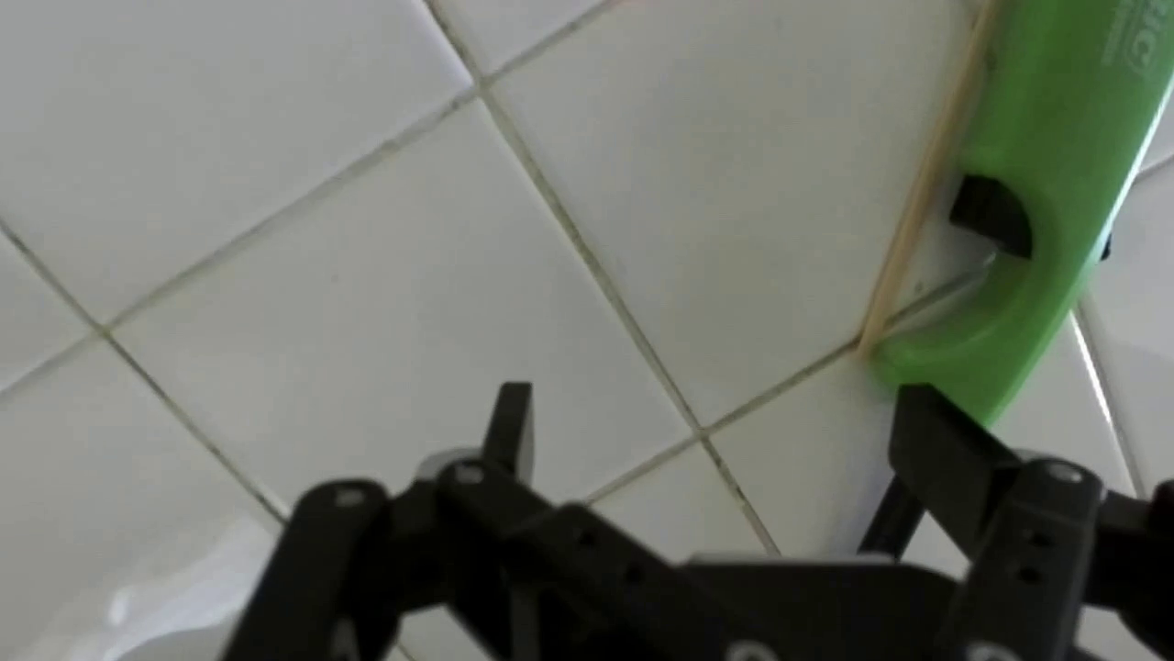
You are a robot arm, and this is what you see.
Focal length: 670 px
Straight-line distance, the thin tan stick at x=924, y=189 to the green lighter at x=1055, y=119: 3 centimetres.
